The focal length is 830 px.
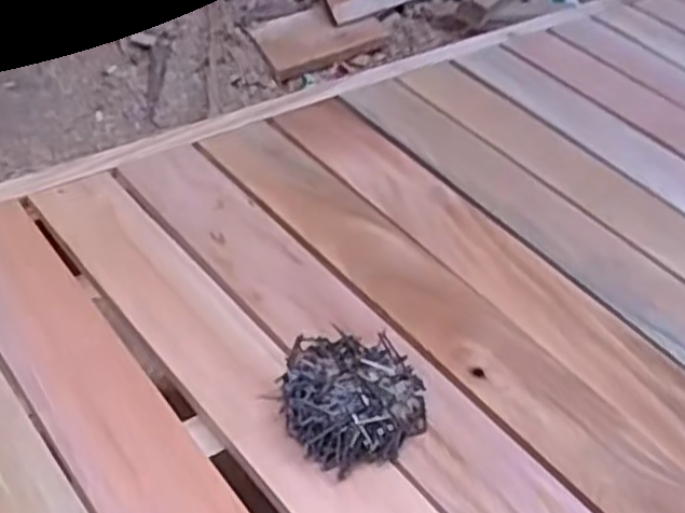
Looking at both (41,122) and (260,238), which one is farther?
(41,122)

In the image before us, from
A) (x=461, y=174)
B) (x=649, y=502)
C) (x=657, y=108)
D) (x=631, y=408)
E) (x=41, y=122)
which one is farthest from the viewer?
(x=41, y=122)

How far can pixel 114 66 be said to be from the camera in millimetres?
1449

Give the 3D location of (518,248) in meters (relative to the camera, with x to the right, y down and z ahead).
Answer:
(0.139, -0.006, 0.664)

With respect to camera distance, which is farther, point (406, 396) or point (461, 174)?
point (461, 174)

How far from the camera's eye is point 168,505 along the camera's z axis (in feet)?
1.499

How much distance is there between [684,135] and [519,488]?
0.496 metres

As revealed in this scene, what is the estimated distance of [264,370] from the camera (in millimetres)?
531

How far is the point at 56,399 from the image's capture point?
500 millimetres

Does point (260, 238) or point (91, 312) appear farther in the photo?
point (260, 238)

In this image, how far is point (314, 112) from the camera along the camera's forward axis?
30.79 inches

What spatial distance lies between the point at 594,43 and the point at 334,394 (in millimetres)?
646

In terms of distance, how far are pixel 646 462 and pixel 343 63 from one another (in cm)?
115.3

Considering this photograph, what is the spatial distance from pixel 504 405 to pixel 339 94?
385 millimetres

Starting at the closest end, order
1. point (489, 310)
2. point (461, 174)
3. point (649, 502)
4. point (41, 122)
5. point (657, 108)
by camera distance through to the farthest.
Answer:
point (649, 502), point (489, 310), point (461, 174), point (657, 108), point (41, 122)

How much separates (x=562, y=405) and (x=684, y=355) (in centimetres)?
11.9

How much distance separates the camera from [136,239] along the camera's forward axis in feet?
2.031

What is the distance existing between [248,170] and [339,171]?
77 millimetres

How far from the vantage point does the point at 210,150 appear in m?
0.713

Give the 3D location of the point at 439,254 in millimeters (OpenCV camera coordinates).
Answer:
(75, -1, 646)

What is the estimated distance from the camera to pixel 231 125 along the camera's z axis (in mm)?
755

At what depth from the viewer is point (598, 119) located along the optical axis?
84.3cm

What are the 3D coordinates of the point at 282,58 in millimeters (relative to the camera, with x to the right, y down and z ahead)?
(-107, -351, 1485)
